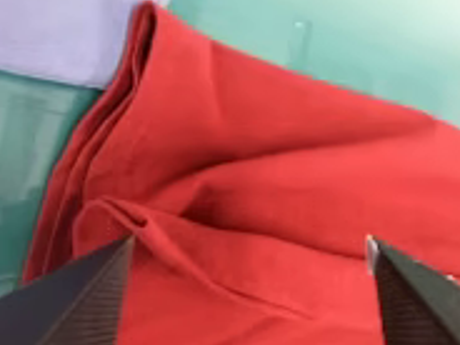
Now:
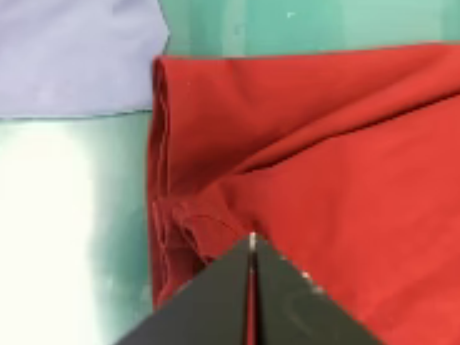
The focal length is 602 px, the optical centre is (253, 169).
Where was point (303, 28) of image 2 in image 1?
[309, 45]
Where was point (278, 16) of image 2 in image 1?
[288, 22]
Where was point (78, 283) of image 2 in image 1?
out of view
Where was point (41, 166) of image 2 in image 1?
out of view
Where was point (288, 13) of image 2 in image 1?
[298, 23]
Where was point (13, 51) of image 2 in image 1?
out of view
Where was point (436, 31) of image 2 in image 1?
[427, 94]
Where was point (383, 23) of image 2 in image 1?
[384, 69]
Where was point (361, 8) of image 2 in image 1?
[367, 45]
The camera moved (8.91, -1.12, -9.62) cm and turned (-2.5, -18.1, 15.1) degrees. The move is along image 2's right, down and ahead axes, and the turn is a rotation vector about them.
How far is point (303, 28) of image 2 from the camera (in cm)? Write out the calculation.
In image 1: (309, 45)
Lens distortion: small
With the camera's turn undone = (309, 45) rotated by (2.5, 18.1, -15.1) degrees = (470, -31)
Parallax in x = 470 − 303 = 167 px
Pixels from centre = 470 − 253 = 217 px
Depth = (focal length × move right − pixels from centre × move ahead) ÷ parallax = (602 × 8.91 − 217 × (-9.62)) ÷ 167 = (5363.82 − (-2087.54)) ÷ 167 = 7451.36 ÷ 167 = 44.6 cm
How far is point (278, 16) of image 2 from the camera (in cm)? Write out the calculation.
In image 1: (288, 22)
Lens distortion: small
With the camera's turn undone = (288, 22) rotated by (2.5, 18.1, -15.1) degrees = (441, -47)
Parallax in x = 441 − 278 = 163 px
Pixels from centre = 441 − 253 = 188 px
Depth = (focal length × move right − pixels from centre × move ahead) ÷ parallax = (602 × 8.91 − 188 × (-9.62)) ÷ 163 = (5363.82 − (-1808.56)) ÷ 163 = 7172.38 ÷ 163 = 44.0 cm
